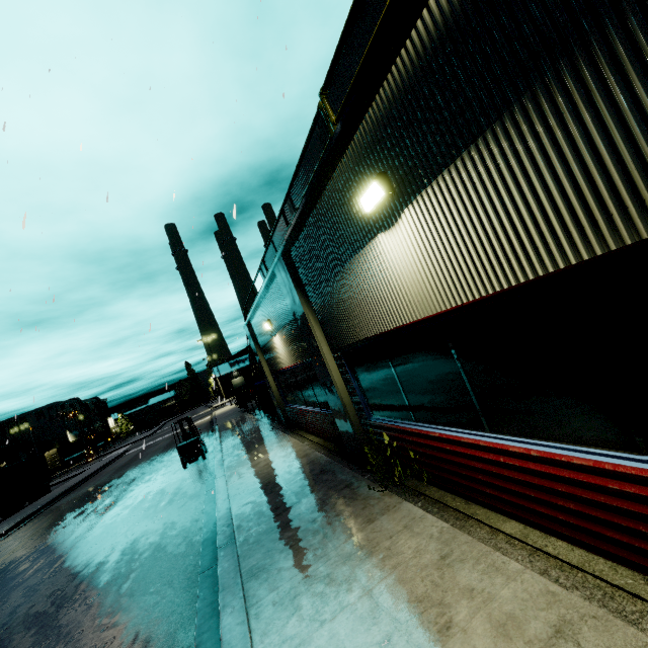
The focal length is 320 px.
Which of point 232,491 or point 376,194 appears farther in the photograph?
point 232,491

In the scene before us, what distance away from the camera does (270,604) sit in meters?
3.89

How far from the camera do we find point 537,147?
2.29 meters

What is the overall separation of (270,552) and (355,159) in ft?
19.1

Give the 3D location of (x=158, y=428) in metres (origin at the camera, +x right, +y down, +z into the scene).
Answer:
(-35.57, 22.52, 69.62)

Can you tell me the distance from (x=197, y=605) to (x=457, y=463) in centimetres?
431

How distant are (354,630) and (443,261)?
12.2ft

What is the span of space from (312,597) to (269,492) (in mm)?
3942

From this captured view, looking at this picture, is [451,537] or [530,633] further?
[451,537]

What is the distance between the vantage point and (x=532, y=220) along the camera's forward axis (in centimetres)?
249

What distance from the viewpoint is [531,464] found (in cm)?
329

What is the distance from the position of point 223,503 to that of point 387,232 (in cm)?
746

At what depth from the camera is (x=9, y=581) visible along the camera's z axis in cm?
962

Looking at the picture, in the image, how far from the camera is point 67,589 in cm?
739

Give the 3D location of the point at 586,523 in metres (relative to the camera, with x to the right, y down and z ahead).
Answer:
(2.40, 1.83, 2.96)

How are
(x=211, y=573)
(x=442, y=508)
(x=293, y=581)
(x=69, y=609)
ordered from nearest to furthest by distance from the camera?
(x=293, y=581)
(x=442, y=508)
(x=211, y=573)
(x=69, y=609)

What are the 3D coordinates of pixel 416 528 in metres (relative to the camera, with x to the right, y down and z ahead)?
(1.20, 2.63, 4.18)

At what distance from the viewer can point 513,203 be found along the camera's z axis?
2564 mm

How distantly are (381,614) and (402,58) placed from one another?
530 cm

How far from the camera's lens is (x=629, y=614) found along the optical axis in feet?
8.09

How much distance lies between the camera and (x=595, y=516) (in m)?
2.86

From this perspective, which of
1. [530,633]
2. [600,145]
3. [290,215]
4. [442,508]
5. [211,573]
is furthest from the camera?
[290,215]

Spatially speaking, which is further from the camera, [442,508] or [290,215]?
[290,215]
